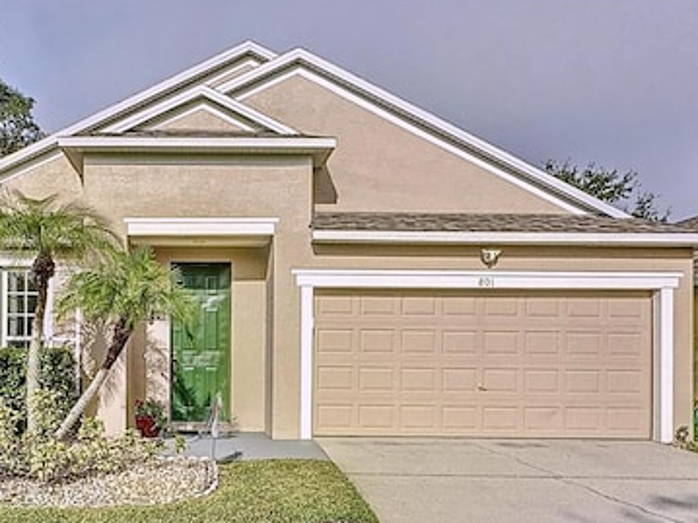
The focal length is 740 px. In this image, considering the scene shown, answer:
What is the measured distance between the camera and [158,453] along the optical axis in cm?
891

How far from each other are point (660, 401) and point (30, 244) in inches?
359

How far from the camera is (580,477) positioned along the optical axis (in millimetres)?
8996

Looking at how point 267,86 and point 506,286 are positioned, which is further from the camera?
point 267,86

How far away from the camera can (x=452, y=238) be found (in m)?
11.1

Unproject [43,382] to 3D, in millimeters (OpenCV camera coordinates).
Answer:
(-3892, 1539, 9192)

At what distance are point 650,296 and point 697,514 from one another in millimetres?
4695

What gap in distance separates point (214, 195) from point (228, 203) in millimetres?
224

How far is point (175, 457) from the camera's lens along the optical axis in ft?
29.6

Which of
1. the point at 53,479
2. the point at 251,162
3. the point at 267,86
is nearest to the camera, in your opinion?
the point at 53,479

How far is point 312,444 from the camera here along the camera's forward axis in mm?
10444

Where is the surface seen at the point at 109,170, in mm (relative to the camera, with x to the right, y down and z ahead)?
(-3391, -1297, 10206)

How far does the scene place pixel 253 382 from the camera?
468 inches

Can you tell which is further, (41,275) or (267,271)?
(267,271)

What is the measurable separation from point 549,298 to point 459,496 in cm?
457

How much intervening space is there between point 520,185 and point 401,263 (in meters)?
3.60

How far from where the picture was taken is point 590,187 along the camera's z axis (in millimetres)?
35712

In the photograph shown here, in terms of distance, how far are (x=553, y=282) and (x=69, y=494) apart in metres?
7.46

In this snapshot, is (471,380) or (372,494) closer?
(372,494)

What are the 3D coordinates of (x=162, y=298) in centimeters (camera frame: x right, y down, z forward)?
(-206, 40, 803)

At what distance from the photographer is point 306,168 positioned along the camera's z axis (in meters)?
10.7

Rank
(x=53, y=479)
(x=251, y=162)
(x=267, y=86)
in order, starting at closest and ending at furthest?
(x=53, y=479)
(x=251, y=162)
(x=267, y=86)

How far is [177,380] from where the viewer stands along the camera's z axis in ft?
38.7
